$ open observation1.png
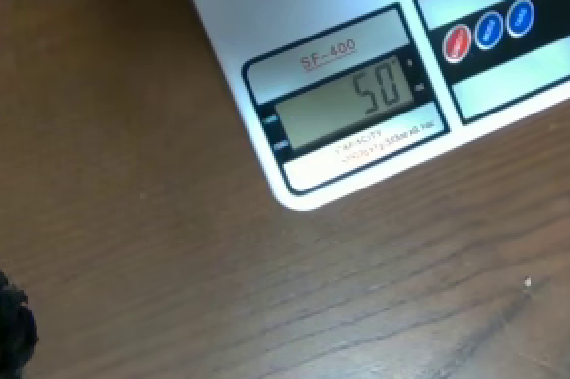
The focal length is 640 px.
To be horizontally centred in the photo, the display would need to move left.
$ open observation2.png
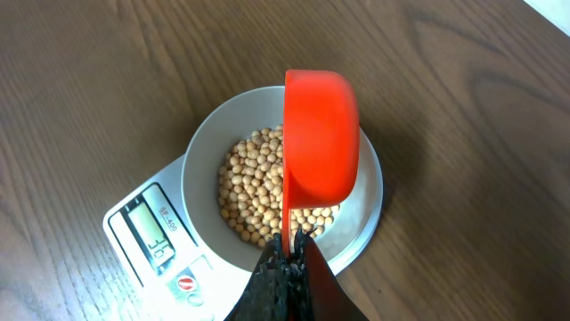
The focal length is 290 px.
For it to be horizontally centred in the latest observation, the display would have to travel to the right.
